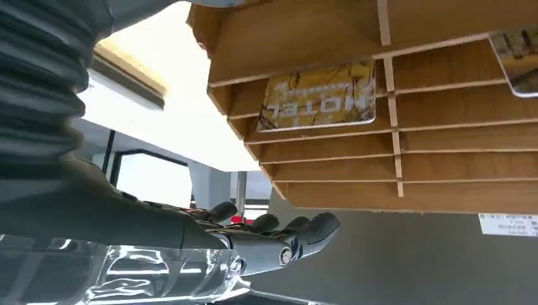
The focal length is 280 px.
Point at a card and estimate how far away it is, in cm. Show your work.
Pixel: (319, 96)
Opposite edges: (264, 99), (375, 89)
Size in the image = √((375 − 264)² + (99 − 89)²) = 111 px
Actual size ≈ 5.2 cm
Depth = focal length × actual size / size in the image = 280 × 5.2 / 111 = 13.1 cm
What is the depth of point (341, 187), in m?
0.229
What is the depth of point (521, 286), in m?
0.261
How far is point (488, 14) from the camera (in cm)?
10.4
